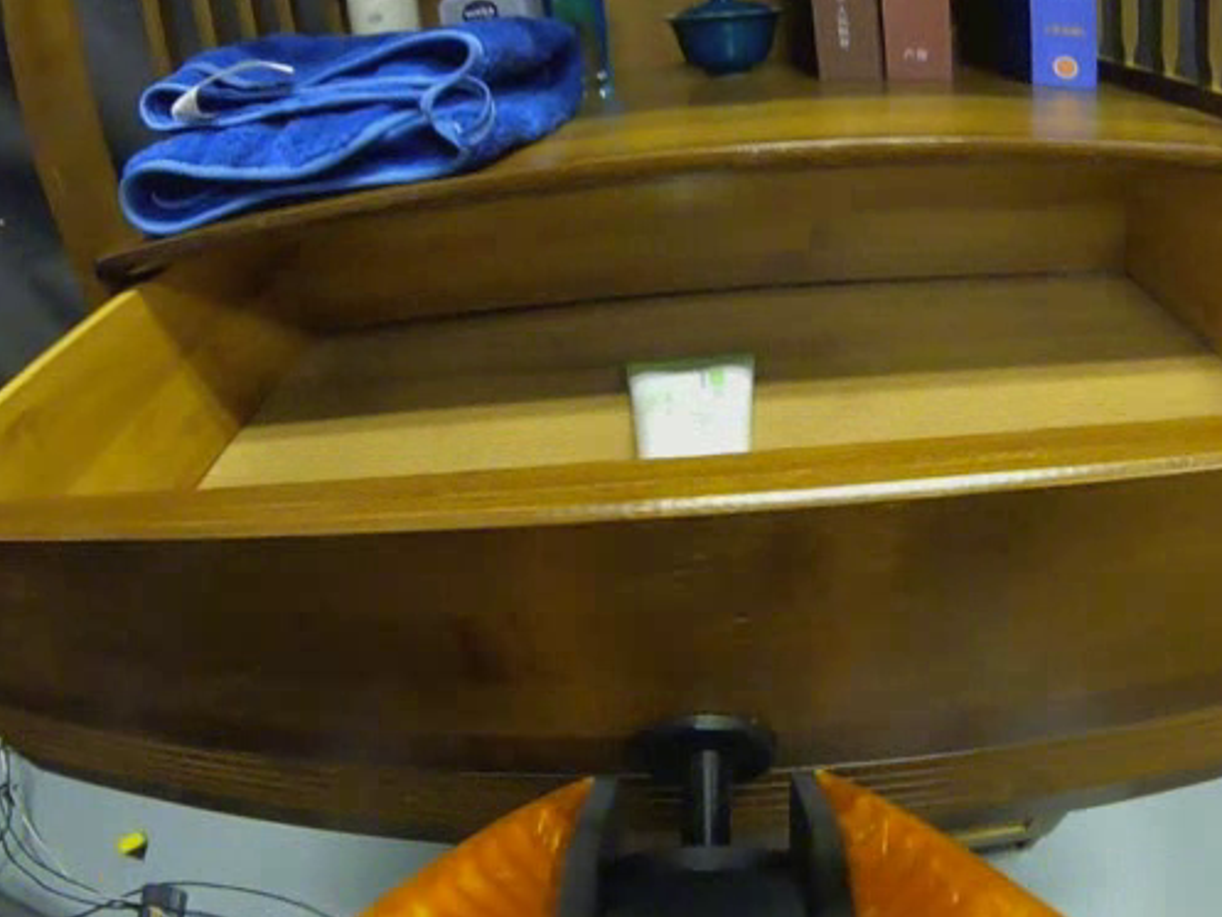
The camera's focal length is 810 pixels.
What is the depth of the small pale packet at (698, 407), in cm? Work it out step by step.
Physical size ≈ 4.7 cm
Opposite edges: (629, 413), (752, 404)
Apparent size = √((752 - 629)² + (413 - 404)²) = 123 px
Depth = focal length × physical size / apparent size = 810 × 4.7 / 123 = 31.0 cm
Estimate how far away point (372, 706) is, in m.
0.137
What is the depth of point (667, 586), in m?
0.118
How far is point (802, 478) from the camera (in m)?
0.112
